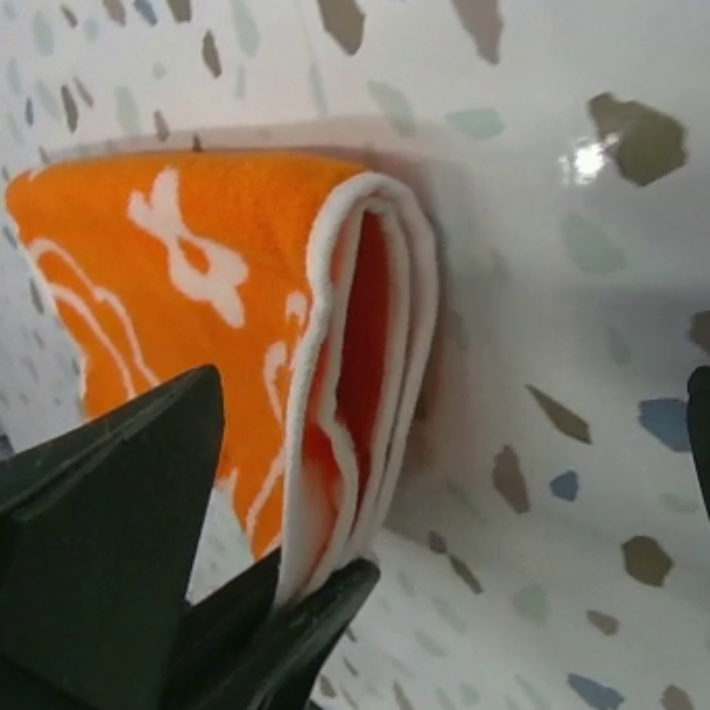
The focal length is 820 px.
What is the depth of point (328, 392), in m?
0.176
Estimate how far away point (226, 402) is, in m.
0.271
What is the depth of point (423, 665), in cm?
28.9
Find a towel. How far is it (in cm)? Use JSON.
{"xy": [274, 268], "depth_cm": 20.7}
